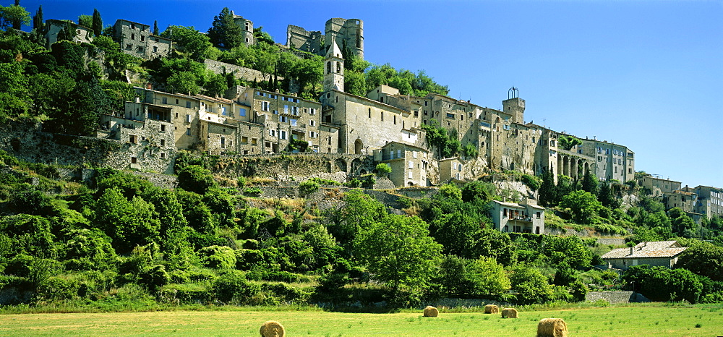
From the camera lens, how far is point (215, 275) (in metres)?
44.4

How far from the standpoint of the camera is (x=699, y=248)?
59.2 metres

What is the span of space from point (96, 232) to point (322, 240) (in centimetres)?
1635

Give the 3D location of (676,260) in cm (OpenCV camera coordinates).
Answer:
(2824, 827, 6109)

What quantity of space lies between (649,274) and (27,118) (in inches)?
2169

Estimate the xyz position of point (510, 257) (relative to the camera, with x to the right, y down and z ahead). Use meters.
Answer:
(12.66, 7.55, 58.03)

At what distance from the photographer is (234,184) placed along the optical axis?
215 ft

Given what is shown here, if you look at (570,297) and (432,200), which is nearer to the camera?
(570,297)

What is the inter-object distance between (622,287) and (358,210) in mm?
23004

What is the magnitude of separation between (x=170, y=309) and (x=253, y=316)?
18.3 ft

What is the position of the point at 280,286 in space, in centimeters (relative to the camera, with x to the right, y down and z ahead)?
(-523, 763, 4422)

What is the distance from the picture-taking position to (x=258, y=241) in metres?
52.9

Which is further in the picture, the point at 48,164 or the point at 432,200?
the point at 432,200

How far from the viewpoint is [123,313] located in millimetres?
37562

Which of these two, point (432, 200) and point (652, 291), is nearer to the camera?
point (652, 291)

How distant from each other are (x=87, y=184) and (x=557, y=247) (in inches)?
1660

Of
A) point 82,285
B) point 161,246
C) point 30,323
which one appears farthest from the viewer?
point 161,246

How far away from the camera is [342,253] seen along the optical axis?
53.5 metres

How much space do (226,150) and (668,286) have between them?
44753mm

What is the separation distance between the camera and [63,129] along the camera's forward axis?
205 ft

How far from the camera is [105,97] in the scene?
69.5m

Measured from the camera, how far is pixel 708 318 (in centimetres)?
3659

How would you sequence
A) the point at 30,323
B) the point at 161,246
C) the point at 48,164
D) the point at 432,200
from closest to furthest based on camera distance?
the point at 30,323
the point at 161,246
the point at 48,164
the point at 432,200
